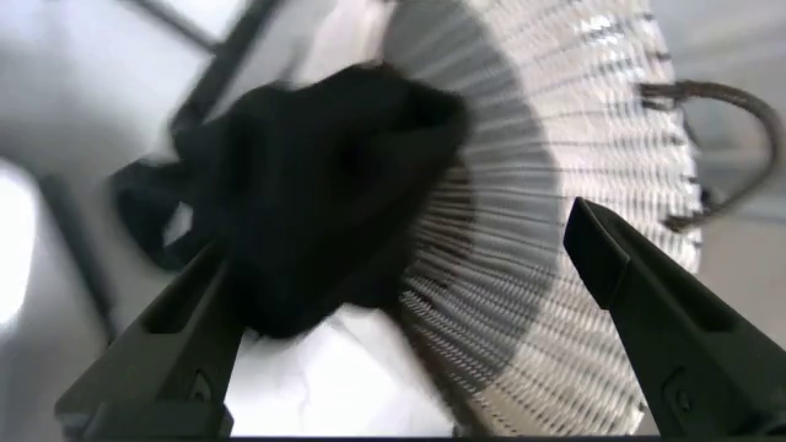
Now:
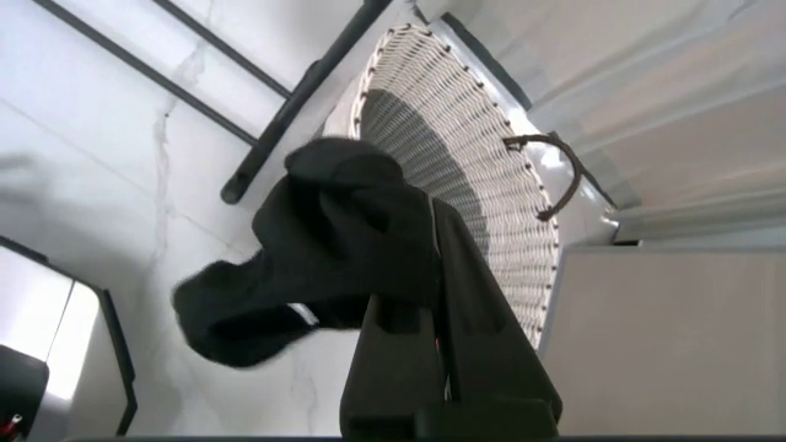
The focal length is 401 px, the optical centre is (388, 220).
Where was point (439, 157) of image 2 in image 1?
[505, 97]
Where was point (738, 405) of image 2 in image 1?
out of view
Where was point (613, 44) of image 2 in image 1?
out of view
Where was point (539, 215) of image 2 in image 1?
[670, 220]
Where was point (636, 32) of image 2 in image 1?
out of view
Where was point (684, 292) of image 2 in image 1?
out of view
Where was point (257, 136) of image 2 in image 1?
[219, 39]
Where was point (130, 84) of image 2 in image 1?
out of view
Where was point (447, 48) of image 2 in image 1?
out of view
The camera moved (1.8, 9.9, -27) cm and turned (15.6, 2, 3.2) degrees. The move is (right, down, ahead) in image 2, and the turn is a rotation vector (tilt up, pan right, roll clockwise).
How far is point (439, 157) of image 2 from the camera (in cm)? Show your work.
Same point in image 1: (505, 97)
Lens distortion: small
With the camera's turn undone = (505, 97) rotated by (-15.6, -2, -3.2) degrees = (481, 205)
Disparity in y = 205 − 157 = 48 px
Pixels from centre = 205 − 220 = -15 px
Depth = (focal length × move down − pixels from centre × move ahead) / disparity = (401 × 9.9 − (-15) × (-27)) / 48 = (3969.9 − 405) / 48 = 3564.9 / 48 = 74.3 cm
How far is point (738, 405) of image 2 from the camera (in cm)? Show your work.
Same point in image 1: out of view, so can't triangulate
Depth ≈ 85.6 cm
